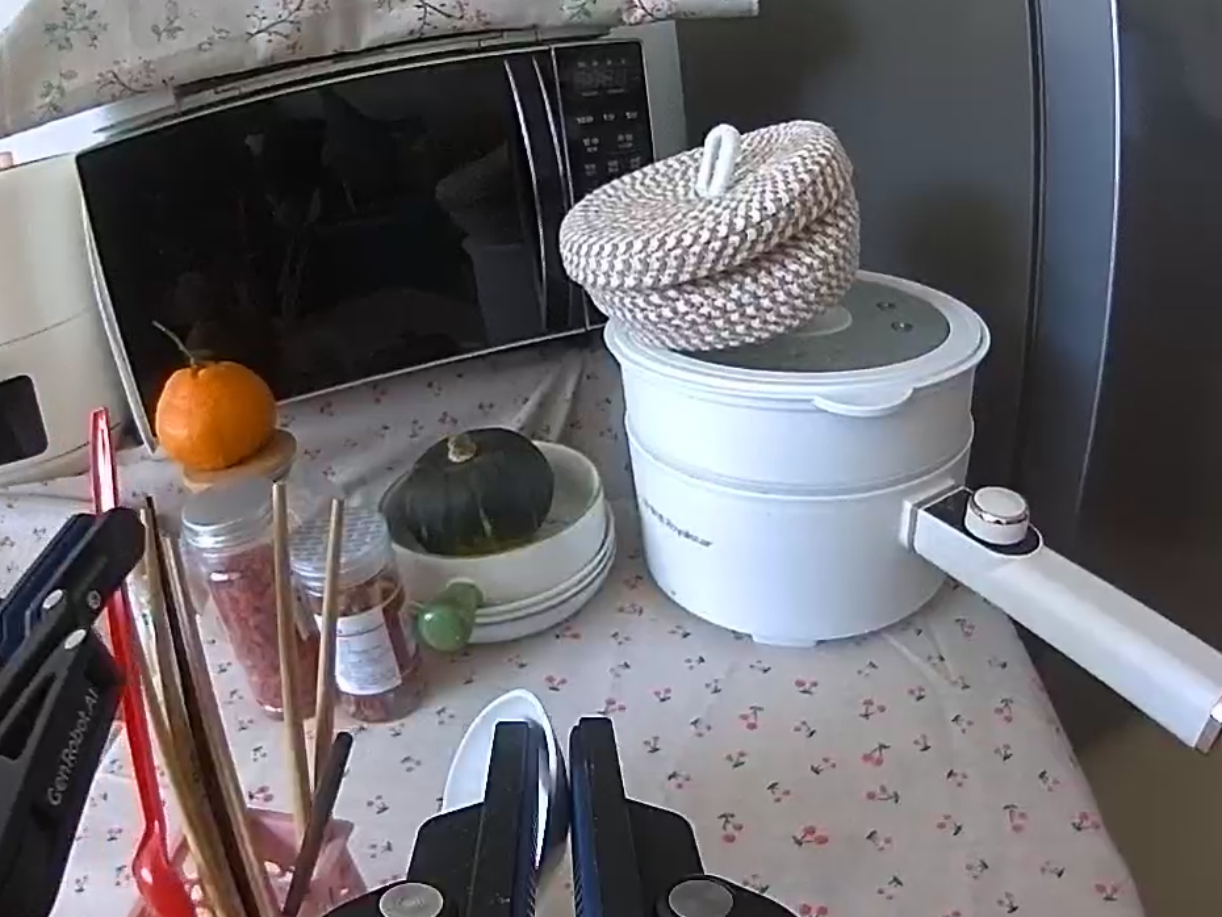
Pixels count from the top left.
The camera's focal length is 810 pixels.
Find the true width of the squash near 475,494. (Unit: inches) Around 4.2 in across.
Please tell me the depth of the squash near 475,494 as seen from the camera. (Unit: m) It's about 0.511 m away.
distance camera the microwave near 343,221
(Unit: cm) Roughly 57.6 cm from the viewpoint.
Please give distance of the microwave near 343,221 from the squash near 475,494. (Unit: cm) About 25.2 cm.
